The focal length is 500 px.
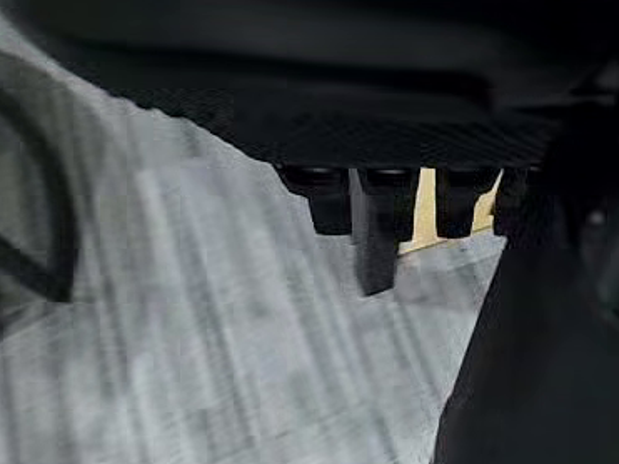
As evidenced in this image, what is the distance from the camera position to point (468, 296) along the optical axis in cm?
69.8

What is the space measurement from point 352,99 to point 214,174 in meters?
0.739

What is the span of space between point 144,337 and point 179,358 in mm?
49

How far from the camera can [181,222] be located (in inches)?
29.31

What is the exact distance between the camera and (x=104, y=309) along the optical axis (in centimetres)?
67.8

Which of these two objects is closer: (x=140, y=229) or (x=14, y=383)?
(x=14, y=383)

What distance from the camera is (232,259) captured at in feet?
2.352

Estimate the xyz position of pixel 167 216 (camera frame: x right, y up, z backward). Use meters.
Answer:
(-0.185, 0.017, -0.750)

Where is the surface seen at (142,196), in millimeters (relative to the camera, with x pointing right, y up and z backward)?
(-218, 44, -764)

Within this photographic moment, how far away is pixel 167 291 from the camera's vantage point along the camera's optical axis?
2.271 feet

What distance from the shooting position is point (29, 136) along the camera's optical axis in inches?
31.62

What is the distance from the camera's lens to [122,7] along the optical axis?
5.6 cm

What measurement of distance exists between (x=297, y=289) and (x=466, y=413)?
24.97 inches

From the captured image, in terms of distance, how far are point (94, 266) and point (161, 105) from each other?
0.682 metres

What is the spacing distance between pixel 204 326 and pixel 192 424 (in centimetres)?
12.1

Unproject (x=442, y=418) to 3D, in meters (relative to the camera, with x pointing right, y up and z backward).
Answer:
(0.021, -0.030, -0.076)

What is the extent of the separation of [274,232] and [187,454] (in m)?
0.305

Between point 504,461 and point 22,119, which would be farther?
point 22,119

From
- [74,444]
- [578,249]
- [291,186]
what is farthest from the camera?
[74,444]

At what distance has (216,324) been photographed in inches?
26.32

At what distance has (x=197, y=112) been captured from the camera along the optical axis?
75 mm

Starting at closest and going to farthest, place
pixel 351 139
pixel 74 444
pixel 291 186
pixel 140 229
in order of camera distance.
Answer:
pixel 351 139 → pixel 291 186 → pixel 74 444 → pixel 140 229

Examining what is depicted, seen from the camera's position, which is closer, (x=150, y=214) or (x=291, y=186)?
(x=291, y=186)
